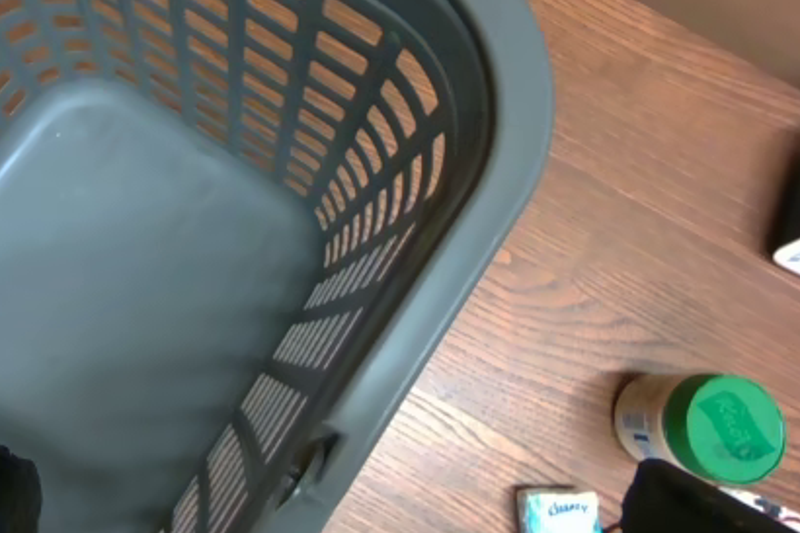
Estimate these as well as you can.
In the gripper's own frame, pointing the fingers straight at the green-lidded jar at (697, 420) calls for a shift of 22.8 centimetres to the right and 18.5 centimetres down.
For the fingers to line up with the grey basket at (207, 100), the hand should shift 7.1 centimetres to the left.
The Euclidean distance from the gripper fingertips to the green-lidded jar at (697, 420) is 37.3 centimetres.
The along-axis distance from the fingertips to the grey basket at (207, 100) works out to 31.7 centimetres.
